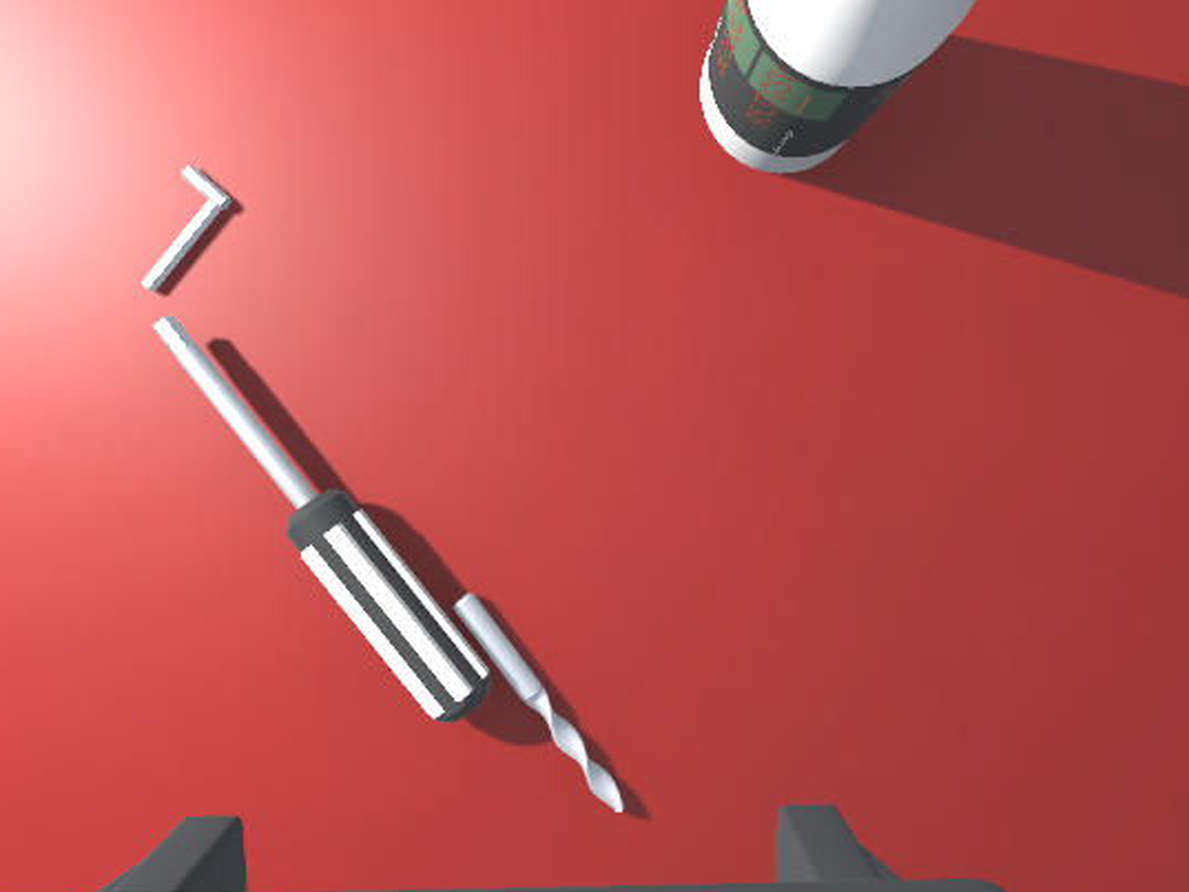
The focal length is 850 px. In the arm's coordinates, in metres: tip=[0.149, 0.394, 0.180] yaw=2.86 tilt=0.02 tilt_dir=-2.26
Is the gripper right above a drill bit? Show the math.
Drill bit: pixel (534, 696)
Where the gripper would land: (537, 685)
Offset right in the image ≈ -0.001 m
Offset up in the image ≈ -0.002 m
Image right, in the arm's axes = (cos(yaw), sin(yaw)) = (cos(2.86), sin(2.86)) = (-0.961, 0.278)
Image up, in the arm's axes = (-sin(yaw), cos(yaw)) = (-0.278, -0.961)
Move = offset right × image right + offset up × image up = -0.001 × (-0.961, 0.278) + (-0.002) × (-0.278, -0.961) = (0.002, 0.002) m
Goal = tip + move = (0.149, 0.394) + (0.002, 0.002) = (0.151, 0.396) m
Distance to move = √(0.002² + 0.002²) = 0.003 m
Lined up (within 0.02 m)? 0.003 < 0.02, so yes
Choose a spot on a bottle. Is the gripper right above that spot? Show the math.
Bottle: pixel (818, 60)
Where the gripper would land: (537, 685)
Offset right in the image ≈ 0.063 m
Offset up in the image ≈ 0.150 m
Image right, in the arm's axes = (cos(yaw), sin(yaw)) = (cos(2.86), sin(2.86)) = (-0.961, 0.278)
Image up, in the arm's axes = (-sin(yaw), cos(yaw)) = (-0.278, -0.961)
Move = offset right × image right + offset up × image up = 0.063 × (-0.961, 0.278) + 0.150 × (-0.278, -0.961) = (-0.102, -0.127) m
Goal = tip + move = (0.149, 0.394) + (-0.102, -0.127) = (0.047, 0.267) m
Distance to move = √((-0.102)² + (-0.127)²) = 0.163 m
Lined up (within 0.02 m)? 0.163 ≥ 0.02, so no
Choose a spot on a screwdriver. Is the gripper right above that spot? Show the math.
Screwdriver: pixel (355, 561)
Where the gripper would land: (537, 685)
Offset right in the image ≈ -0.048 m
Offset up in the image ≈ 0.041 m
Image right, in the arm's axes = (cos(yaw), sin(yaw)) = (cos(2.86), sin(2.86)) = (-0.961, 0.278)
Image up, in the arm's axes = (-sin(yaw), cos(yaw)) = (-0.278, -0.961)
Move = offset right × image right + offset up × image up = -0.048 × (-0.961, 0.278) + 0.041 × (-0.278, -0.961) = (0.035, -0.053) m
Goal = tip + move = (0.149, 0.394) + (0.035, -0.053) = (0.184, 0.341) m
Distance to move = √(0.035² + (-0.053)²) = 0.064 m
Lined up (within 0.02 m)? 0.064 ≥ 0.02, so no
